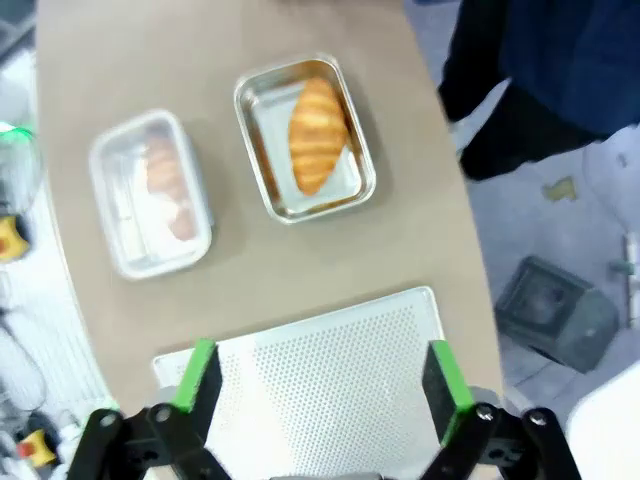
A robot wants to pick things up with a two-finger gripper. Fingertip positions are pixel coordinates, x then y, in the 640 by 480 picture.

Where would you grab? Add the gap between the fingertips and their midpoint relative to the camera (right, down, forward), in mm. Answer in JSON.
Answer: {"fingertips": [[153, 210], [215, 195]], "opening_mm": 86, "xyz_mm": [-170, -54, 426]}

